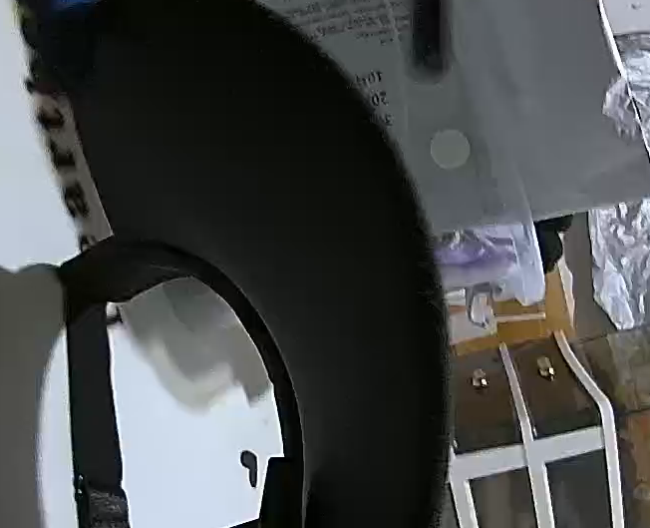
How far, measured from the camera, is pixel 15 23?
27.3cm

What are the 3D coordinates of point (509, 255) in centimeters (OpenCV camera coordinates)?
(9.9, -0.6, 32.2)

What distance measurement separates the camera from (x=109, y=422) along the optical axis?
0.268 metres

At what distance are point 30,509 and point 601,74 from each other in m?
0.316

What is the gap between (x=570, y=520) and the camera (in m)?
0.675

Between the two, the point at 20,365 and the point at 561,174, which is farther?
the point at 561,174

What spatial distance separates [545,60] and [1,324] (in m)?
0.275

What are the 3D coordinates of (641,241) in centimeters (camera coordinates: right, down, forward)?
(64.6, -5.8, 114.4)

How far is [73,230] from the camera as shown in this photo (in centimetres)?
28.7

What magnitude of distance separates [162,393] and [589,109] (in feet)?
0.880

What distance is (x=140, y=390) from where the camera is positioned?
0.304 meters

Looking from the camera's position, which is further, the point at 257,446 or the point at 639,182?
the point at 257,446

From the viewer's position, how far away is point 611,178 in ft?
0.944

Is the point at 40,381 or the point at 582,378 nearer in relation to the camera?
the point at 40,381

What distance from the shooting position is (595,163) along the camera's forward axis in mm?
288

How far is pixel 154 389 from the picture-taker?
31.7 centimetres

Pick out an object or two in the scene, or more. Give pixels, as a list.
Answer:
- black sun visor cap (283, 271)

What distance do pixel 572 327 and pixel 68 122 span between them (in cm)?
110.8
